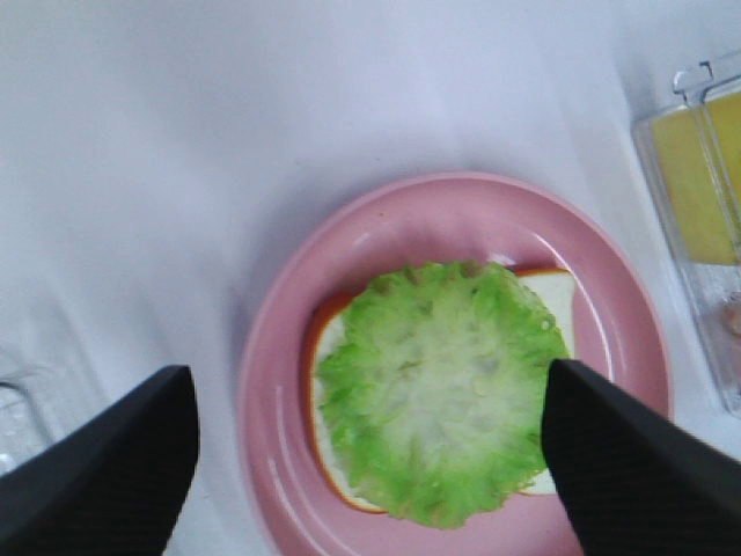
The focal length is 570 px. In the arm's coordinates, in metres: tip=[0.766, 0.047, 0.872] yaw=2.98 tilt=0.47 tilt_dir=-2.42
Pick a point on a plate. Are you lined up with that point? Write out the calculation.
Plate: pixel (438, 217)
Spot straight below the gripper: (270, 325)
Error right in the picture ≈ 0.079 m
Error up in the picture ≈ 0.047 m
Picture right, in the arm's axes = (cos(yaw), sin(yaw)) = (cos(2.98), sin(2.98)) = (-0.987, 0.161)
Picture up, in the arm's axes = (-sin(yaw), cos(yaw)) = (-0.161, -0.987)
Move = error right · picture right + error up · picture up = 0.079 · (-0.987, 0.161) + 0.047 · (-0.161, -0.987) = (-0.086, -0.034) m
New position = tip + move = (0.766, 0.047) + (-0.086, -0.034) = (0.680, 0.013) m
Distance to move = √((-0.086)² + (-0.034)²) = 0.092 m
Lined up (within 0.02 m)? 0.092 ≥ 0.02, so no
